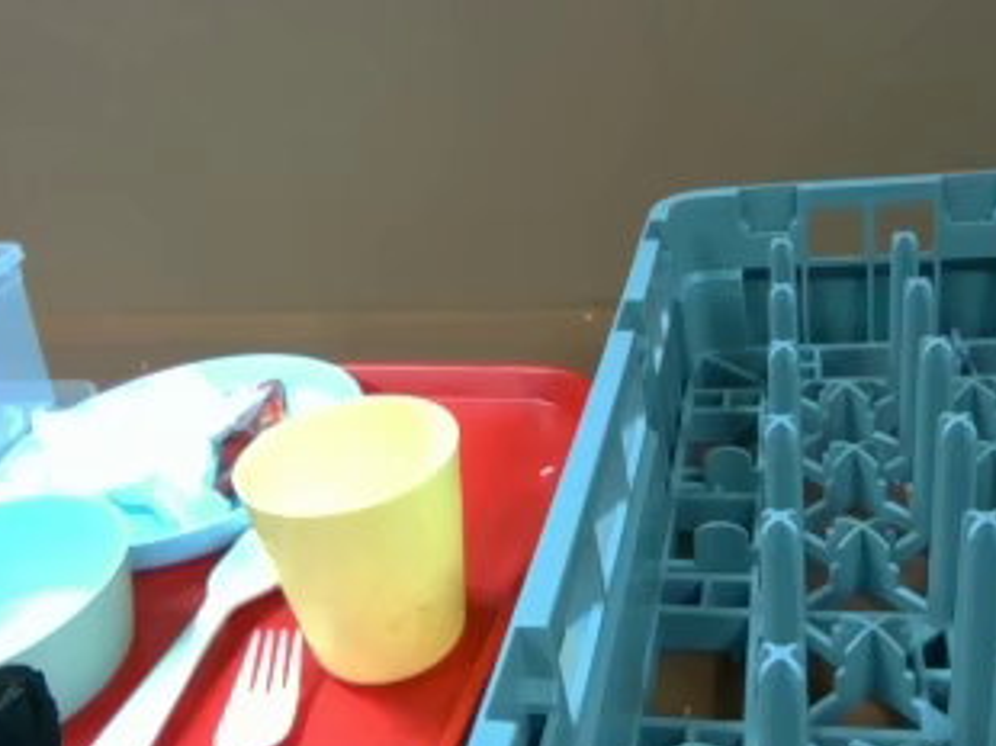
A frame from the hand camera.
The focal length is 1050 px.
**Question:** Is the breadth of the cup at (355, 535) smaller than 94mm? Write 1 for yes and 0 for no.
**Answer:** 1

